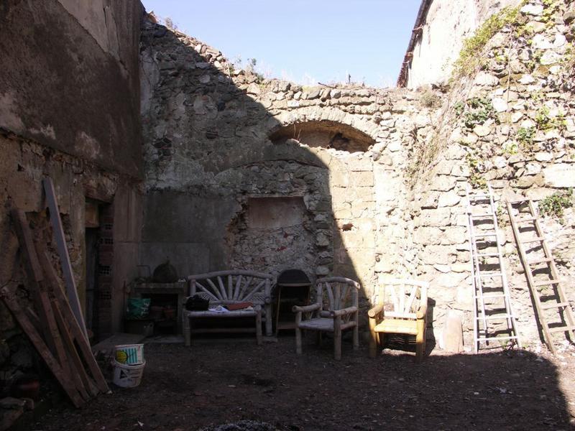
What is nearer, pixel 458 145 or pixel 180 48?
pixel 458 145

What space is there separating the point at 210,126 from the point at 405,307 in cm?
424

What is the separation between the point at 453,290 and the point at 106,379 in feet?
13.9

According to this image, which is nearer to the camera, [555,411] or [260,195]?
[555,411]

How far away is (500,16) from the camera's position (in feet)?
21.9

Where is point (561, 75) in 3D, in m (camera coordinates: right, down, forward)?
(3.68, -1.88, 6.30)

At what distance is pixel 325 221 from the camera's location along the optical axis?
24.9ft

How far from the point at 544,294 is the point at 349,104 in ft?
13.6

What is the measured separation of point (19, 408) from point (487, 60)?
663cm

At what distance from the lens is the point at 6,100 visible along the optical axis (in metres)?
4.08

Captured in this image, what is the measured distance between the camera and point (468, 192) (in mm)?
6223

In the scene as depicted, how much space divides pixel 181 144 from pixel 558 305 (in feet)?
19.5

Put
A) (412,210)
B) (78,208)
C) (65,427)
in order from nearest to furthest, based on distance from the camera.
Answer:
(65,427)
(78,208)
(412,210)

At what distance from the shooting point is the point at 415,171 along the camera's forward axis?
739cm

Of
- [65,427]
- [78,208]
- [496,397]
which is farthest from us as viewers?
[78,208]

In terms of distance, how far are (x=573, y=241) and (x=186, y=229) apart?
18.2ft

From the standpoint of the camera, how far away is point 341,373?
5.23 m

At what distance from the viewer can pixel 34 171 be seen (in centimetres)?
451

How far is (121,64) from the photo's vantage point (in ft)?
23.2

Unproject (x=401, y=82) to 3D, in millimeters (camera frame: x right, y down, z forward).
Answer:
(3977, -4654, 16391)

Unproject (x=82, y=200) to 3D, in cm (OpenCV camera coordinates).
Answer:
(-246, -18, 562)

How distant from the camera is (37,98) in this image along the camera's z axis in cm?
463

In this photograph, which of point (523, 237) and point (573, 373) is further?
point (523, 237)
